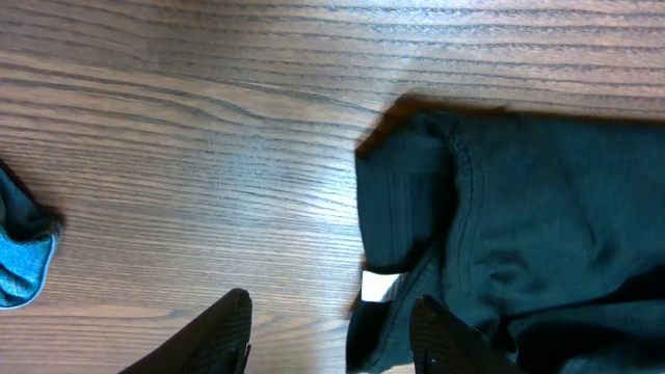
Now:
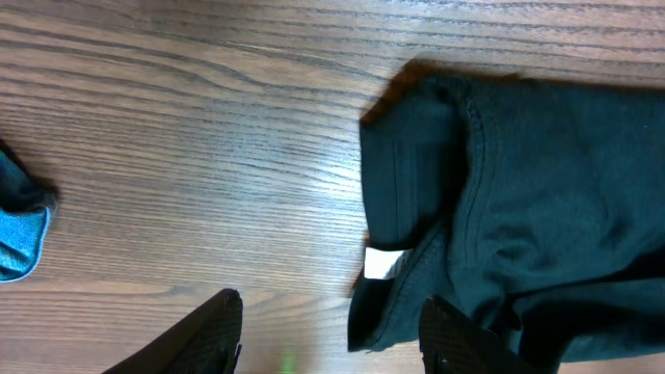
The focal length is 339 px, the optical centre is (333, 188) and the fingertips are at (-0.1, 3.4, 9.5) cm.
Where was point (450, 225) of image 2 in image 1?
[443, 251]
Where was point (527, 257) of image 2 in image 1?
[519, 280]
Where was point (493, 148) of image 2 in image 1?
[480, 180]
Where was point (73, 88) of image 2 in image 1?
[82, 123]
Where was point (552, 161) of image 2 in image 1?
[537, 191]
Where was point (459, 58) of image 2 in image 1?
[448, 93]
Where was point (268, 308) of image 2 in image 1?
[267, 330]
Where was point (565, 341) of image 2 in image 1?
[559, 364]
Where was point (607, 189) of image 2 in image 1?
[593, 216]
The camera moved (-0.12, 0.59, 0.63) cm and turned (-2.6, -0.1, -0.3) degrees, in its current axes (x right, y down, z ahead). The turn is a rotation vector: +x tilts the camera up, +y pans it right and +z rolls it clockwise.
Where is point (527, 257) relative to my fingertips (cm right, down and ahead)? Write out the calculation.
In image 1: (519, 280)
Lens distortion: small, but there's too little parallax to triangulate reliably
Depth by eye ≈ 17.4 cm
Right of the camera = (x - centre x) * depth / focal length = (527 - 333) * 17.4 / 339 = 10.0 cm
Down from the camera = (y - centre y) * depth / focal length = (257 - 188) * 17.4 / 339 = 3.5 cm
Offset = (right, down, depth) - fingertips = (10.0, 3.5, 17.4) - (-0.1, 3.4, 9.5) = (10.1, 0.1, 7.9) cm
Between the fingers? no
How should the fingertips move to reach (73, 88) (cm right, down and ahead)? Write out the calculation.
In image 1: (82, 123)
Lens distortion: small
With the camera's turn undone = (82, 123) rotated by (2.6, 0.1, 0.3) degrees = (81, 106)
Disparity in y = 106 - 88 = 18 px
Pixels from centre = 106 - 188 = -82 px
Depth = (focal length * move down - pixels from centre * move ahead) / disparity = (339 * 0.59 - (-82) * 0.63) / 18 = (200.01 - (-51.66)) / 18 = 251.67 / 18 = 14.0 cm
Right of the camera ≈ -10.9 cm
Down from the camera ≈ -4.2 cm
Offset = (right, down, depth) - fingertips = (-10.9, -4.2, 14.0) - (-0.1, 3.4, 9.5) = (-10.8, -7.6, 4.5) cm
Between the fingers? no
